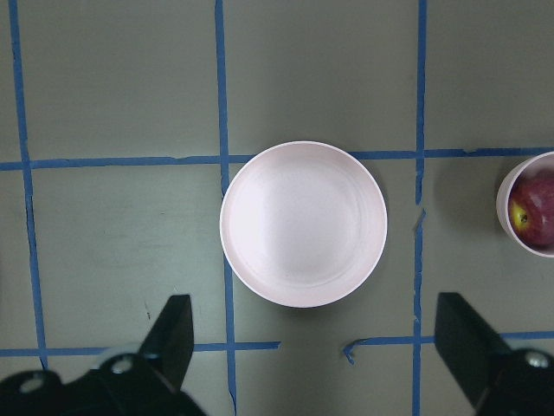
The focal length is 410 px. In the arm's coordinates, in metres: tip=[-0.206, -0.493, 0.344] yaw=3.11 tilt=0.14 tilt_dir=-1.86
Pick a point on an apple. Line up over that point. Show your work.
Apple: pixel (531, 195)
Where the gripper would land: (290, 217)
Error right in the picture ≈ 0.265 m
Error up in the picture ≈ 0.025 m
Picture right, in the arm's axes = (cos(yaw), sin(yaw)) = (cos(3.11), sin(3.11)) = (-1.000, 0.032)
Picture up, in the arm's axes = (-sin(yaw), cos(yaw)) = (-0.032, -1.000)
Move = error right × picture right + error up × picture up = 0.265 × (-1.000, 0.032) + 0.025 × (-0.032, -1.000) = (-0.266, -0.017) m
Goal = tip + move = (-0.206, -0.493) + (-0.266, -0.017) = (-0.472, -0.510) m
Distance to move = √((-0.266)² + (-0.017)²) = 0.267 m
Lined up already (within 0.02 m)? 0.267 ≥ 0.02, so no
